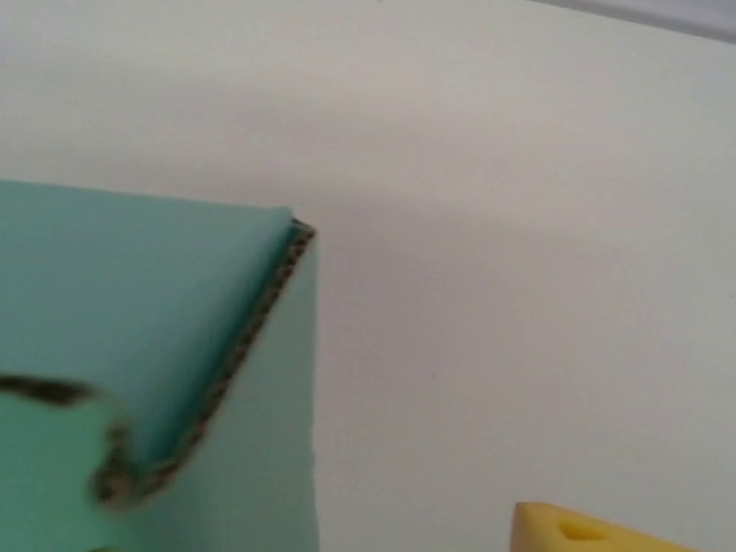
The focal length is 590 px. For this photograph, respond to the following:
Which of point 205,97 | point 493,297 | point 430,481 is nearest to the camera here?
point 430,481

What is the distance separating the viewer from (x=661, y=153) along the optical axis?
1.037ft

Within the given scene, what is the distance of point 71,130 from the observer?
32.7cm

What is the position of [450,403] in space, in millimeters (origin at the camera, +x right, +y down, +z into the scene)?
(34, 53, 242)

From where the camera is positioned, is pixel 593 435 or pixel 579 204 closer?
pixel 593 435

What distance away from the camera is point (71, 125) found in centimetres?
32.9

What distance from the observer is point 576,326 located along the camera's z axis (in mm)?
260

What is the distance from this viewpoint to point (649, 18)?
0.395 m

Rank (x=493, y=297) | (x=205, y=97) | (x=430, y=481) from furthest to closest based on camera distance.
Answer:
1. (x=205, y=97)
2. (x=493, y=297)
3. (x=430, y=481)

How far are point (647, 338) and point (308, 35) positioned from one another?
264mm

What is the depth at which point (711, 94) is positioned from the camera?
0.342 metres

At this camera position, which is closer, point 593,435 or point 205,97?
point 593,435

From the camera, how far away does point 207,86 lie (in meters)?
0.345

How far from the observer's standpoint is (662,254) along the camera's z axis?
280 millimetres

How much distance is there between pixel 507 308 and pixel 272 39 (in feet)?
0.735

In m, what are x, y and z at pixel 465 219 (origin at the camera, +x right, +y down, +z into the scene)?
(0.049, -0.028, 0.293)

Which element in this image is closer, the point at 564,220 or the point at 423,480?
the point at 423,480

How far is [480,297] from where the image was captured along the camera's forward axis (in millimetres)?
269

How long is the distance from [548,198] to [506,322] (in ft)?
0.254

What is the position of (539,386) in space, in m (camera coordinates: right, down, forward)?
(0.073, 0.047, 0.245)

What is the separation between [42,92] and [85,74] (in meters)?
0.025

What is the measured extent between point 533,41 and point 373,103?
11.5 centimetres

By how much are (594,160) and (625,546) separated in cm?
27.6
